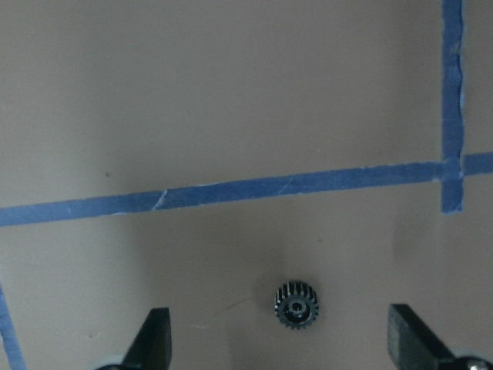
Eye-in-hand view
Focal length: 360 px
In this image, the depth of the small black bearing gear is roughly 18.3 cm.
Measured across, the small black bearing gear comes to 2.1 cm.
